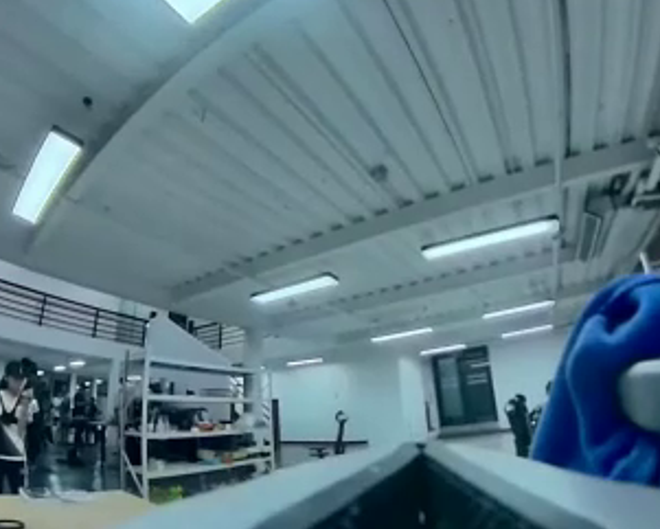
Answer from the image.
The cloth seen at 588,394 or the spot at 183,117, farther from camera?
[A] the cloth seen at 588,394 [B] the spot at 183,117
B
